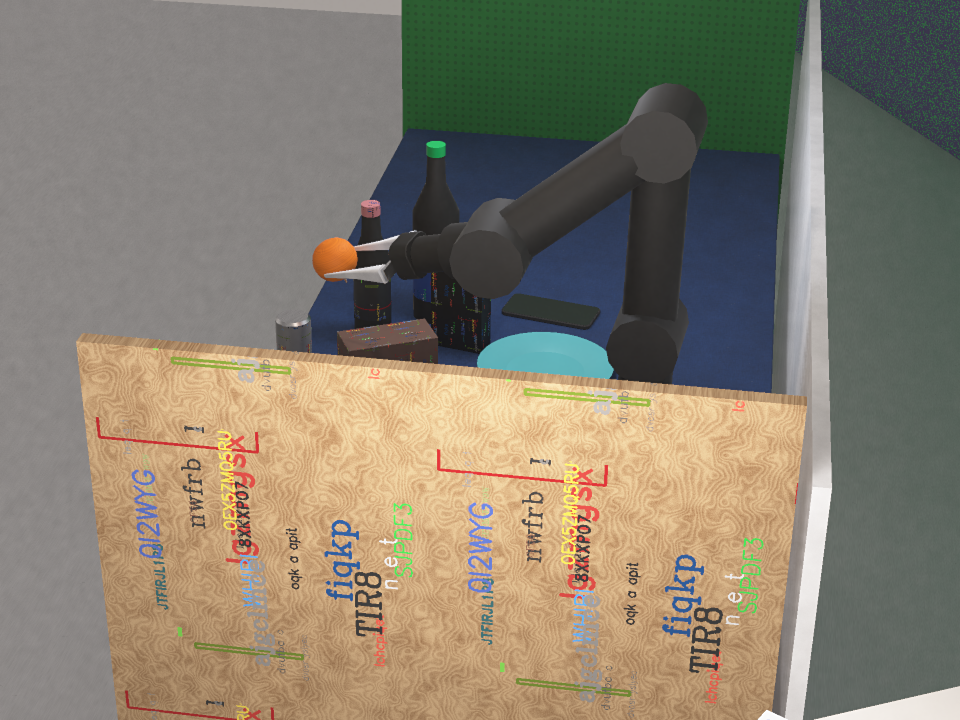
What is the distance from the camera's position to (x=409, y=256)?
2.446 metres

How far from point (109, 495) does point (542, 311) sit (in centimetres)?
108.9

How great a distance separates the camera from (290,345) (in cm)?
264.8

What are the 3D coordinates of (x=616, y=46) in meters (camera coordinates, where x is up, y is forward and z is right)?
(0.624, 3.541, 0.272)

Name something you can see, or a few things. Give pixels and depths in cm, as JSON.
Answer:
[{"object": "bottle", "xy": [370, 293], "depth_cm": 282.3}, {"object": "plate", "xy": [547, 355], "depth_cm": 282.7}]

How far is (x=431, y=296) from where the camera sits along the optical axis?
9.256 feet

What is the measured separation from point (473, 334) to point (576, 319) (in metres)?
0.200

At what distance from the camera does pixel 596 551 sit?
195.8cm

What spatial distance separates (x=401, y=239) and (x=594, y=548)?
67.2cm

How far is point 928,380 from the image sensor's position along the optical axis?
15.163 ft

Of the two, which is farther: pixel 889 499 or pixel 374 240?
pixel 889 499

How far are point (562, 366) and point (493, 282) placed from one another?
476mm

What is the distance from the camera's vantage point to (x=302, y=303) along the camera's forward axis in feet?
16.298

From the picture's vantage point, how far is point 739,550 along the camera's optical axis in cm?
192.8

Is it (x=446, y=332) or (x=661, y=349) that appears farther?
(x=446, y=332)

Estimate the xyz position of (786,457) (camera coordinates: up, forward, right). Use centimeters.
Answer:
(-10.2, 186.4, 32.1)

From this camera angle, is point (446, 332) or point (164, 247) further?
point (164, 247)

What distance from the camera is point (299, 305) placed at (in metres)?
4.957
